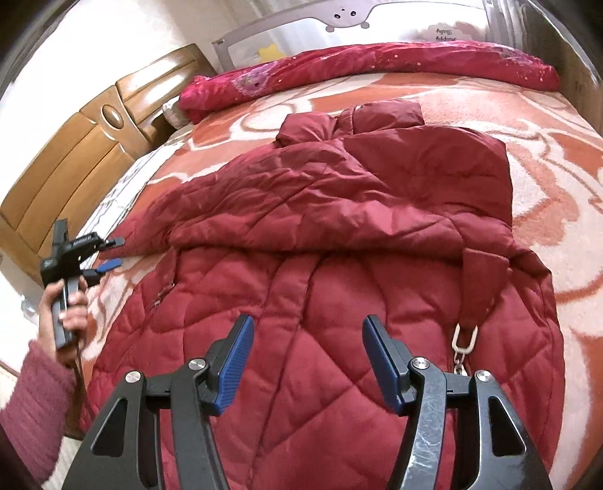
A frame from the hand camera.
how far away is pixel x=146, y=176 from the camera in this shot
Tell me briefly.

Along the camera's viewing axis, pixel x=146, y=176 is 66.3 cm out.

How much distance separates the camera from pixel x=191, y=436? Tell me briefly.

The camera sees pixel x=191, y=436 at a depth of 4.2 cm.

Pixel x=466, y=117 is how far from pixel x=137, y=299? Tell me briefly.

Straight-line distance, pixel x=137, y=299 to pixel x=466, y=117: 63.9 cm.

